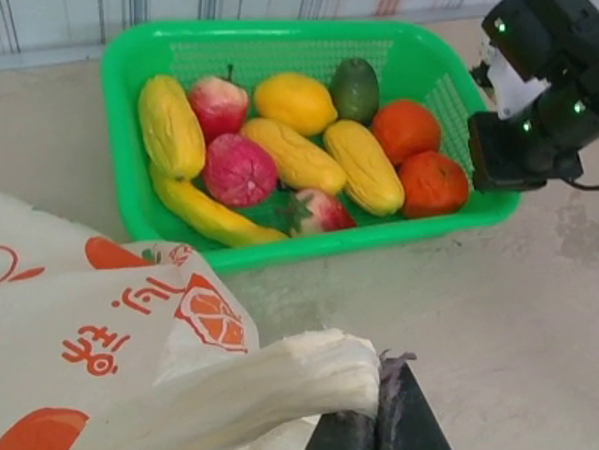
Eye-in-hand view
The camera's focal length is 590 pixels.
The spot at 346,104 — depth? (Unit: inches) approx. 24.6 inches
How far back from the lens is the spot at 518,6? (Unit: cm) approx. 40.6 centimeters
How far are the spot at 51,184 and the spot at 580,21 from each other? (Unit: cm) approx. 47.4 centimeters
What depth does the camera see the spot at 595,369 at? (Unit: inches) approx. 23.0 inches
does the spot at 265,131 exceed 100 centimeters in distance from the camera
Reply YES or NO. NO
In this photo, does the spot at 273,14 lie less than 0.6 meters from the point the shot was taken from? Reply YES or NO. NO
